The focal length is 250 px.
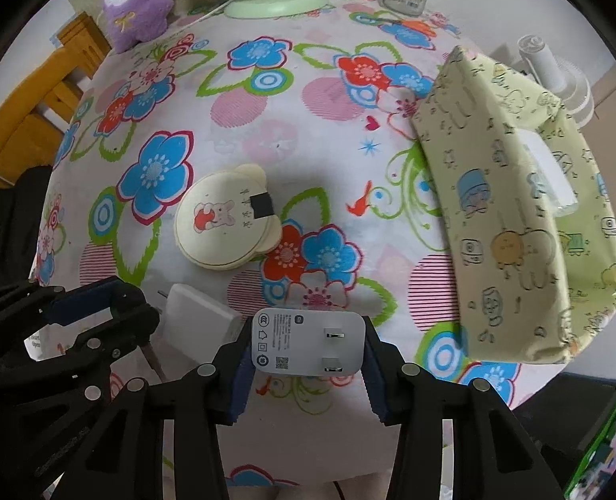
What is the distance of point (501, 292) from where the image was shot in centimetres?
10.5

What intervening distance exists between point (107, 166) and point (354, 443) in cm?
33.8

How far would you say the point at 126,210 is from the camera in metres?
0.17

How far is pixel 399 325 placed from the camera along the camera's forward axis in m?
0.15

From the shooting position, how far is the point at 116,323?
0.287 ft

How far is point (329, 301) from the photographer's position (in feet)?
0.52

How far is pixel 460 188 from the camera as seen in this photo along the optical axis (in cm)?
13.7

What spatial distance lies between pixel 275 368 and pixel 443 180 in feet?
0.54

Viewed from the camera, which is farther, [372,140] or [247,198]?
[372,140]

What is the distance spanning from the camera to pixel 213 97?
19.5 cm

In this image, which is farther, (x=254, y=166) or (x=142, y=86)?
(x=142, y=86)

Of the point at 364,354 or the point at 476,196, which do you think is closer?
the point at 364,354

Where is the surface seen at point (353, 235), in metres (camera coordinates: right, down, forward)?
(0.031, -0.010, 0.167)

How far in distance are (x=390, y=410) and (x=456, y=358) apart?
0.13 metres

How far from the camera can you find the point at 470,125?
11.0cm

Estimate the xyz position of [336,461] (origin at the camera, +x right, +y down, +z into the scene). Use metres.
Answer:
(0.022, 0.158, 0.132)

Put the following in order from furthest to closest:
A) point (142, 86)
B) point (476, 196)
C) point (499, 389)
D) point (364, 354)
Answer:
point (142, 86) → point (499, 389) → point (476, 196) → point (364, 354)

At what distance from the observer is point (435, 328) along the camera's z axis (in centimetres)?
15.4

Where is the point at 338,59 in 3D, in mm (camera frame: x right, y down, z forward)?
(34, -211, 209)

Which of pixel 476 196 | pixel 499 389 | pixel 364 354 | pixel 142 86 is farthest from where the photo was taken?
pixel 142 86

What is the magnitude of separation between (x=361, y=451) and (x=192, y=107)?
33.5cm

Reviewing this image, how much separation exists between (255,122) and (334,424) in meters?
0.24

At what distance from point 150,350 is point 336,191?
163mm
